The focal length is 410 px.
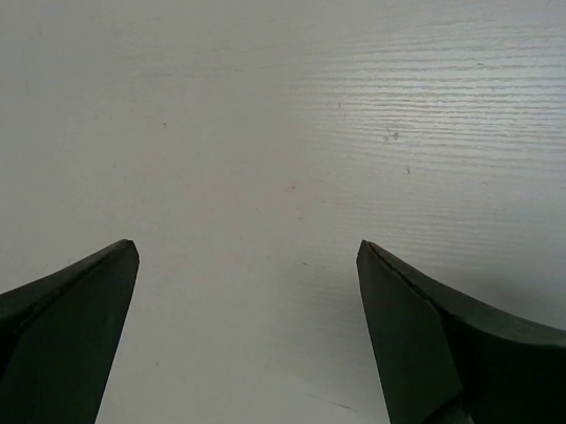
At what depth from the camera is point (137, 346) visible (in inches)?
14.41

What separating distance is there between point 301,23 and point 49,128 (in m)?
0.29

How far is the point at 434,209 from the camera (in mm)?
238

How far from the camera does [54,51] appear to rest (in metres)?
0.40

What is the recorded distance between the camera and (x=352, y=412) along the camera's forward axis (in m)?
0.27

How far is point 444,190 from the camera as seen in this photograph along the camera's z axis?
23.5cm

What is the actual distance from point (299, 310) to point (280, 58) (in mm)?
173

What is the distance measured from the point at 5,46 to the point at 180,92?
0.896 ft

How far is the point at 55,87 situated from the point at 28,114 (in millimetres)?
55

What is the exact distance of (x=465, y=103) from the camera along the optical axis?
22.6 centimetres

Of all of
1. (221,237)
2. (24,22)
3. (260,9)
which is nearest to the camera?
(260,9)

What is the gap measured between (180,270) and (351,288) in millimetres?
146

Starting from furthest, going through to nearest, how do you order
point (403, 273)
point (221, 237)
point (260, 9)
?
point (221, 237) > point (260, 9) > point (403, 273)

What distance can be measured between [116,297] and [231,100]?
0.20m

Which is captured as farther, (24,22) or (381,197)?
(24,22)

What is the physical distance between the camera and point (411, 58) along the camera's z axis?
238 millimetres

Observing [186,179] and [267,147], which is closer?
[267,147]

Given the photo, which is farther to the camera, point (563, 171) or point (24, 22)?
point (24, 22)

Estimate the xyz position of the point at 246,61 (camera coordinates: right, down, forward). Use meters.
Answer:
(-0.026, -0.108, 0.291)

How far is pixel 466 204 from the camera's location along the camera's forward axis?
0.23 metres

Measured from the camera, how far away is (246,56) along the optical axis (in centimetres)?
29.1

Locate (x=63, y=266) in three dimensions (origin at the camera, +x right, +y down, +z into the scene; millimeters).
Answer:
(-226, 56, 412)

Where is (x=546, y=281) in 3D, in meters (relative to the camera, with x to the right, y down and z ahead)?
(0.134, 0.036, 0.215)
